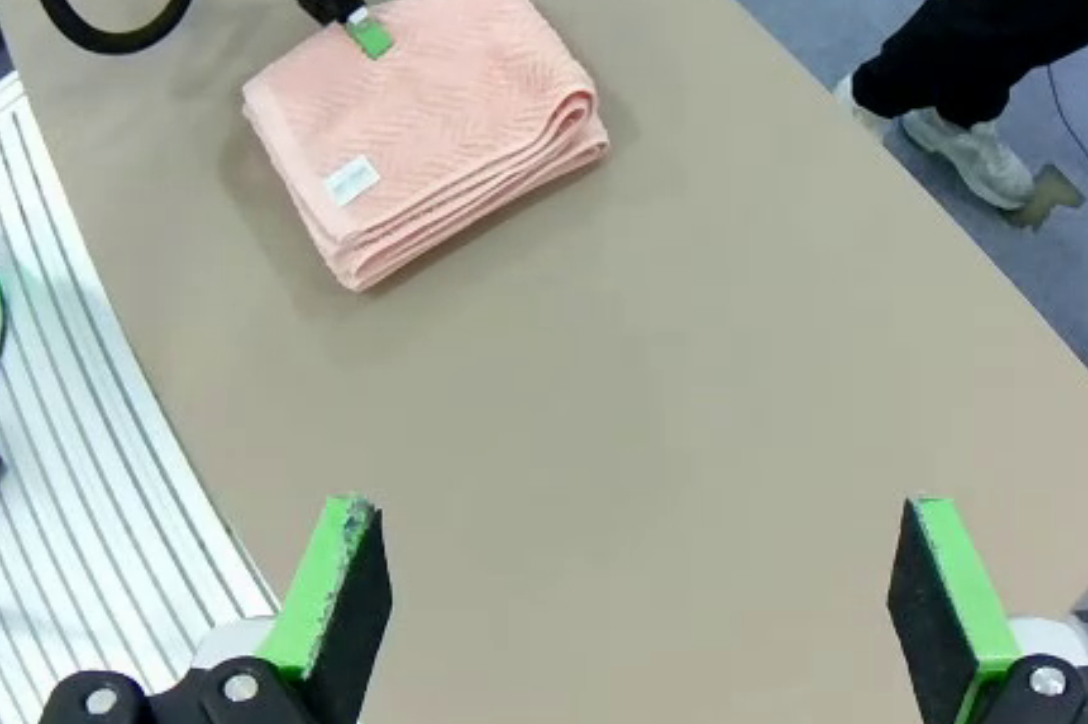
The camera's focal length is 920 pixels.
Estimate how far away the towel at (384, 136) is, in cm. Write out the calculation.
Real size ~ 24.3 cm
Endpoints: (290, 189), (560, 39)
Size in the image = sqrt((560 - 290)**2 + (189 - 39)**2) = 309 px
Depth = focal length * real size / size in the image = 920 * 24.3 / 309 = 72.3 cm
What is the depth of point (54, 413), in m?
0.783
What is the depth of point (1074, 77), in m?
1.810
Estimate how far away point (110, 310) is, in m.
0.827
